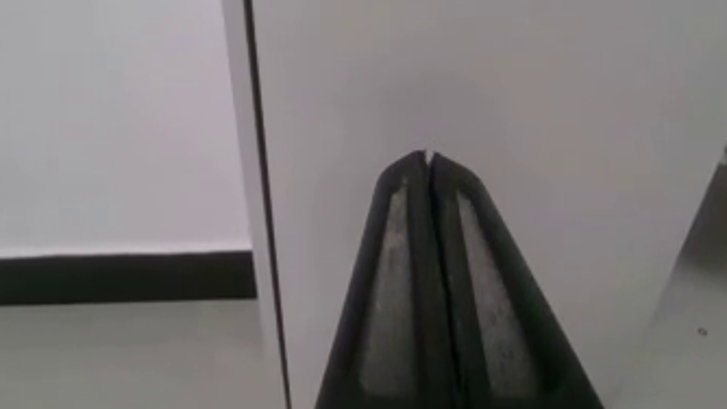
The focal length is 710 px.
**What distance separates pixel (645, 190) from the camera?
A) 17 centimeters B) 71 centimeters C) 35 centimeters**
C

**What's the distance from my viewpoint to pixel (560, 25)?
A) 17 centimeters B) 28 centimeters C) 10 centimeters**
B

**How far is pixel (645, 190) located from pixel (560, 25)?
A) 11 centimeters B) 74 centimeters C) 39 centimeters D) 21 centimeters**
A

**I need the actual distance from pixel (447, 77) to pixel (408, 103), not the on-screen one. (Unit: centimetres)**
2 centimeters.

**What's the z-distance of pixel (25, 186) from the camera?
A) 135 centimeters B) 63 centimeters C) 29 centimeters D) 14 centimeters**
B

